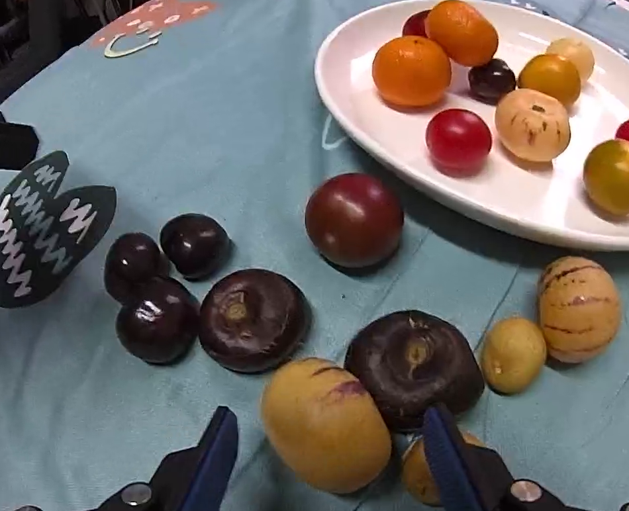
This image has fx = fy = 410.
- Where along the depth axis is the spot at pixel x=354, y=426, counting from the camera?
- 103 millimeters.
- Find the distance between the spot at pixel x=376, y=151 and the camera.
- 169 millimeters.
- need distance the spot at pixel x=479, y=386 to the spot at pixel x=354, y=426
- 51 millimeters.
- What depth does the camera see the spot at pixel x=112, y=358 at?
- 161 millimeters.
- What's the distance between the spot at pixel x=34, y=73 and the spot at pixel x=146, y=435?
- 2106 millimeters.
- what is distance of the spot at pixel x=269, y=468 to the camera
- 132 millimeters.
